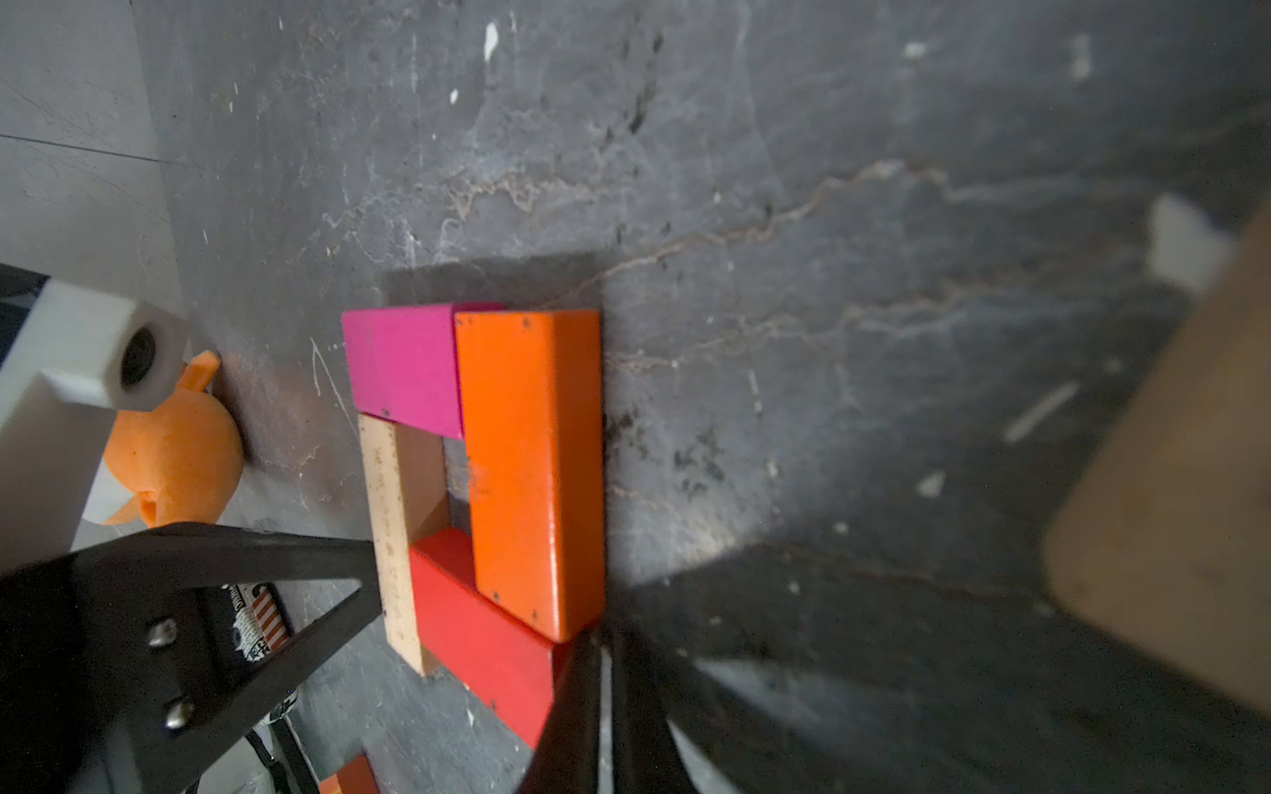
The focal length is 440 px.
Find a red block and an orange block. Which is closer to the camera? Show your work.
Red block: at (496, 654), depth ≈ 10.5 cm
Orange block: at (527, 354), depth ≈ 8.1 cm
Compare the depths: 8.1 < 10.5
Closer to the camera: orange block
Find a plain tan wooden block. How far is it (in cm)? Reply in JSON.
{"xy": [404, 458], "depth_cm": 12.6}
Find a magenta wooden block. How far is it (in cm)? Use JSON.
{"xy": [399, 343], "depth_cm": 11.1}
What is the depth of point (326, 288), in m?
0.178
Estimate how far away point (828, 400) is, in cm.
6.4
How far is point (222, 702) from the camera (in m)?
0.133
